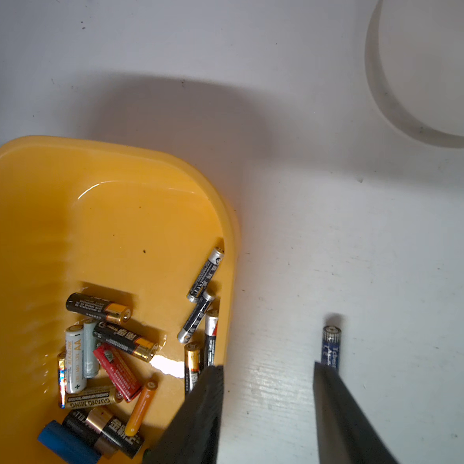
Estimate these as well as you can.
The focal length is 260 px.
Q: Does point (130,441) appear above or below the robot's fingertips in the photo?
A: In the photo, point (130,441) is below the robot's fingertips.
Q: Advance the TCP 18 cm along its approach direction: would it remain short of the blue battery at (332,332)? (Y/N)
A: N.
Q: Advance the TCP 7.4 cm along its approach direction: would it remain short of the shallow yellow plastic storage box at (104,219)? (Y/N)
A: Y.
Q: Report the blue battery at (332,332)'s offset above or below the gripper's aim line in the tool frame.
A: It's 6.0 cm down.
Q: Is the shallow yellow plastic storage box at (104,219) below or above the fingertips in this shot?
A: In the shot, the shallow yellow plastic storage box at (104,219) is above the fingertips.
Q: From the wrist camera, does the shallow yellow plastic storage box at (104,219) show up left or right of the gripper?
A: I'd say left.
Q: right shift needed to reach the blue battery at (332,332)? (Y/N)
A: Y.
